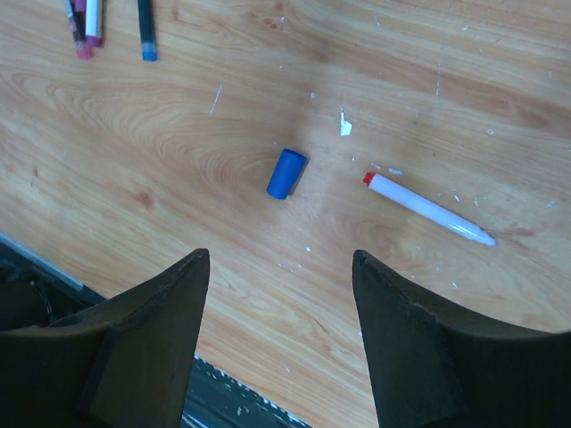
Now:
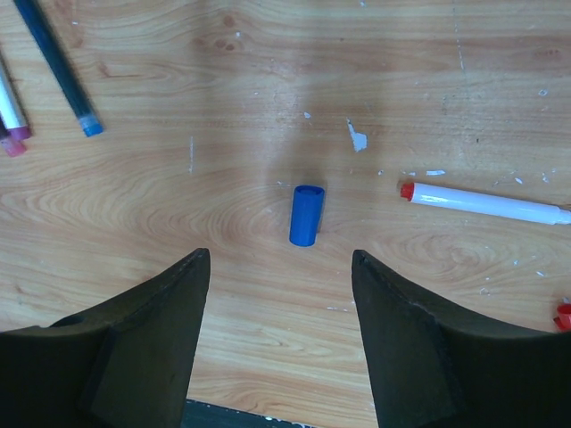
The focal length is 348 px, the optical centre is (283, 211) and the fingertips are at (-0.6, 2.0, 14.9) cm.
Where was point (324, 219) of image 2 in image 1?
[299, 185]
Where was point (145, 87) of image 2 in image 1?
[201, 37]
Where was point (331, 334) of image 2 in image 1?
[273, 290]
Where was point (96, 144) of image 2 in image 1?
[147, 69]
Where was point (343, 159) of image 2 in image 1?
[329, 138]
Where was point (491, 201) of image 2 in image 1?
[431, 208]
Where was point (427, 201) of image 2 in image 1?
[381, 191]
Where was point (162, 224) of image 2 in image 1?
[173, 150]
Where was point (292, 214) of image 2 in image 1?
[274, 171]
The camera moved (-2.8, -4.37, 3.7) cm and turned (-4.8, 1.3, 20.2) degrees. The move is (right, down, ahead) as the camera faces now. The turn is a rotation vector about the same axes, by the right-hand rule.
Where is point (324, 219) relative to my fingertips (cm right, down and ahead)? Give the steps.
Match in image 1: (299, 185)
Lens distortion: small
Corrected for the turn = (299, 185) rotated by (4.8, -1.3, -20.2) degrees = (276, 153)
Parallax in y = 153 - 219 = -66 px
Pixels from centre = 153 - 211 = -58 px
Depth = (focal length * move down - pixels from centre * move ahead) / parallax = (348 * (-4.37) - (-58) * 3.7) / (-66) = (-1520.76 - (-214.6)) / (-66) = -1306.16 / (-66) = 19.8 cm
Right of the camera = (x - centre x) * depth / focal length = (324 - 283) * 19.8 / 348 = 2.3 cm
Down from the camera = (y - centre y) * depth / focal length = (219 - 211) * 19.8 / 348 = 0.5 cm
Offset = (right, down, depth) - fingertips = (2.3, 0.5, 19.8) - (-0.6, 2.0, 14.9) = (2.9, -1.5, 4.9) cm
Would the fingertips close on that exact spot? no
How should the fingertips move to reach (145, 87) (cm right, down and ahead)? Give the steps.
Match in image 1: (201, 37)
Lens distortion: small
Corrected for the turn = (201, 37) rotated by (4.8, -1.3, -20.2) degrees = (126, 41)
Parallax in y = 41 - 87 = -46 px
Pixels from centre = 41 - 211 = -170 px
Depth = (focal length * move down - pixels from centre * move ahead) / parallax = (348 * (-4.37) - (-170) * 3.7) / (-46) = (-1520.76 - (-629)) / (-46) = -891.76 / (-46) = 19.4 cm
Right of the camera = (x - centre x) * depth / focal length = (145 - 283) * 19.4 / 348 = -7.7 cm
Down from the camera = (y - centre y) * depth / focal length = (87 - 211) * 19.4 / 348 = -6.9 cm
Offset = (right, down, depth) - fingertips = (-7.7, -6.9, 19.4) - (-0.6, 2.0, 14.9) = (-7.1, -8.9, 4.5) cm
Would the fingertips close on that exact spot? no
